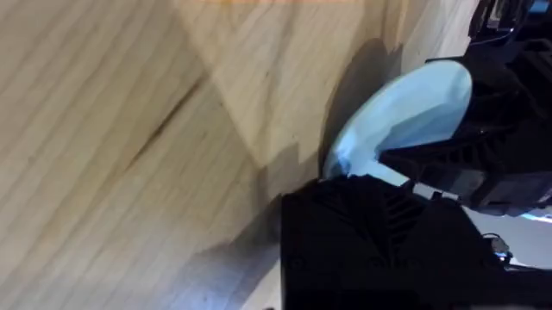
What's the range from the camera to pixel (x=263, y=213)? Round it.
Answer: 15 cm.
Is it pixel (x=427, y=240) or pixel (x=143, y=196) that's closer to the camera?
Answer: Pixel (x=143, y=196).
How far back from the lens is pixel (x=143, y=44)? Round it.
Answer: 7 cm.
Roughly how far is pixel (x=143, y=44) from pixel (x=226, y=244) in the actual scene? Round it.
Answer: 9 cm.
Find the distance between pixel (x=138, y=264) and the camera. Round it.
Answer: 9 cm.
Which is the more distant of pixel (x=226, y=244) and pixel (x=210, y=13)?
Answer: Pixel (x=226, y=244).
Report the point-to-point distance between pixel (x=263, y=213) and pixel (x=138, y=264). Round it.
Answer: 6 cm.
